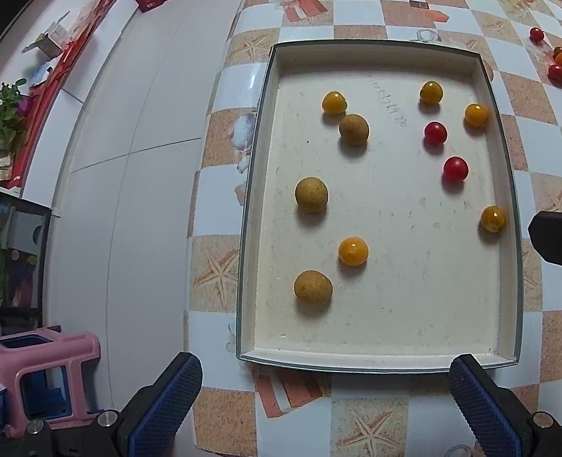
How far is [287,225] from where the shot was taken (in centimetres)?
24.4

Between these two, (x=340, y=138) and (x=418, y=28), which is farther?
(x=418, y=28)

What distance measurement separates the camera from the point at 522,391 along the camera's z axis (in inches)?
6.31

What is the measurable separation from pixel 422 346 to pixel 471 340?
0.04m

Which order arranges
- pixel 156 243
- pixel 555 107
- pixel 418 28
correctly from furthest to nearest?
1. pixel 156 243
2. pixel 418 28
3. pixel 555 107

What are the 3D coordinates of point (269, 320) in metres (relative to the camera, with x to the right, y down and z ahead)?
(-0.010, 0.072, 0.230)

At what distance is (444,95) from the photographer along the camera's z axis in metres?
0.24

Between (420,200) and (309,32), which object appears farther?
(309,32)

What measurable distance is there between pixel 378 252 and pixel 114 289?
102.5 centimetres

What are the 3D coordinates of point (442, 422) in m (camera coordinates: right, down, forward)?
(0.124, 0.152, 0.173)

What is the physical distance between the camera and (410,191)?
0.739 ft

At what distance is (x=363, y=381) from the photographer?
0.20 metres

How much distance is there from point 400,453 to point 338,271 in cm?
16.1

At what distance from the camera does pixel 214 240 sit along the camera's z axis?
0.26 m

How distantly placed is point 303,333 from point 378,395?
0.08 meters

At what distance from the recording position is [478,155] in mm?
220

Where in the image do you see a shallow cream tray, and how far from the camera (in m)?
[381, 362], 0.188 m

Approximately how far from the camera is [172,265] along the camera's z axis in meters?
0.91
